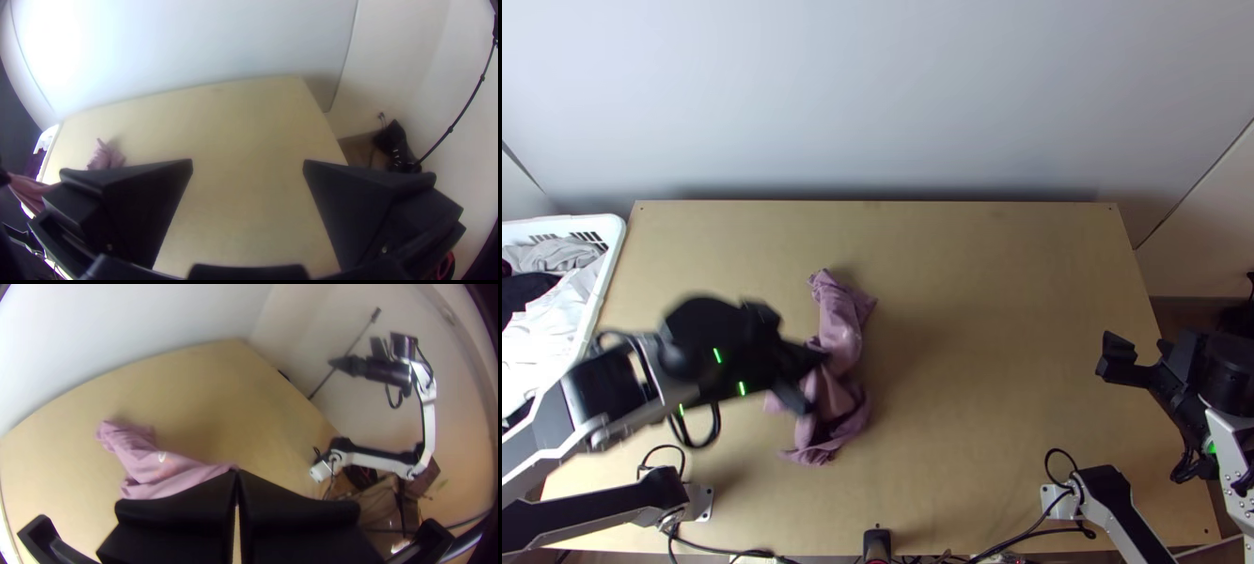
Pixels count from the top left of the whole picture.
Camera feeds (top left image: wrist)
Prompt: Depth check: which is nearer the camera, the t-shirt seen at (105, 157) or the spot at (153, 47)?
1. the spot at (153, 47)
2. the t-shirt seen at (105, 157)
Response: 2

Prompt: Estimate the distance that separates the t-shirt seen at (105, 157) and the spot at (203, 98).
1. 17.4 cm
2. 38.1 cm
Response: 2

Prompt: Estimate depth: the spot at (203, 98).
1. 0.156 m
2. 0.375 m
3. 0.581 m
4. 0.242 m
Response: 3

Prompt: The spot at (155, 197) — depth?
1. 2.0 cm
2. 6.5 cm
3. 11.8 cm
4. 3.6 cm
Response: 2

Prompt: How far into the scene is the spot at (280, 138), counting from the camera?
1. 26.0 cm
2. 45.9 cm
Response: 2

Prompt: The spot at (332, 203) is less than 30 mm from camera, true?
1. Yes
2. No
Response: 2

